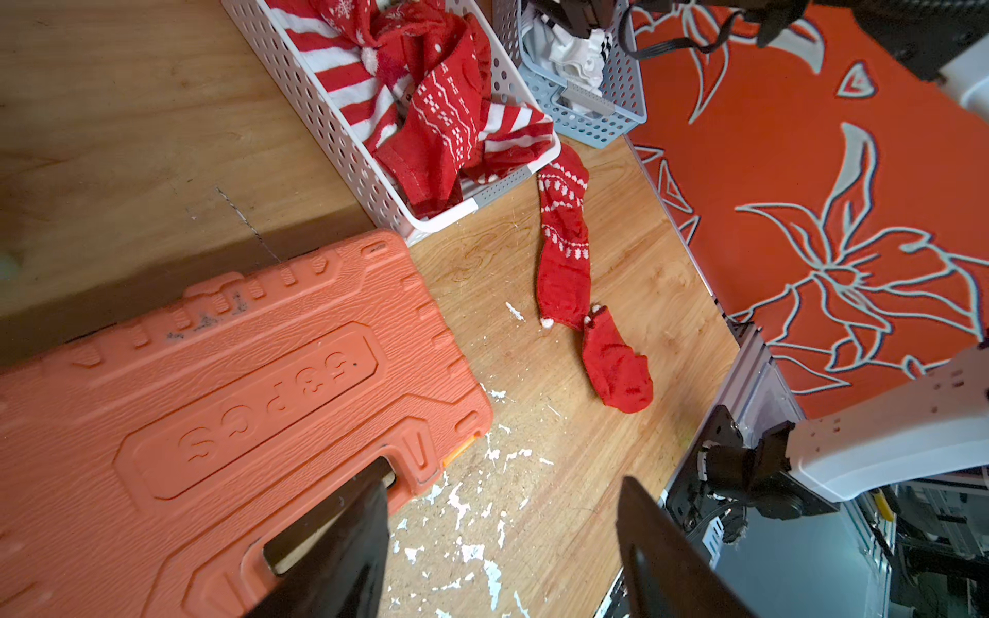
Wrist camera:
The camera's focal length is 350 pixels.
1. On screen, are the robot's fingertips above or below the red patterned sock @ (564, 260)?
below
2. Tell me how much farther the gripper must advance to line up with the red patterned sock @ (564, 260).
about 0.359 m
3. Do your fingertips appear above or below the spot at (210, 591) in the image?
above
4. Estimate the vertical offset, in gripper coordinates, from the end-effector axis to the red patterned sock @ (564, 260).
down by 0.074 m
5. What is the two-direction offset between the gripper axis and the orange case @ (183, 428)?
left by 0.184 m; down by 0.066 m
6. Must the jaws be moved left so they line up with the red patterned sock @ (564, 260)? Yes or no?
no
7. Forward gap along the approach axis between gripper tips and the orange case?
about 0.086 m
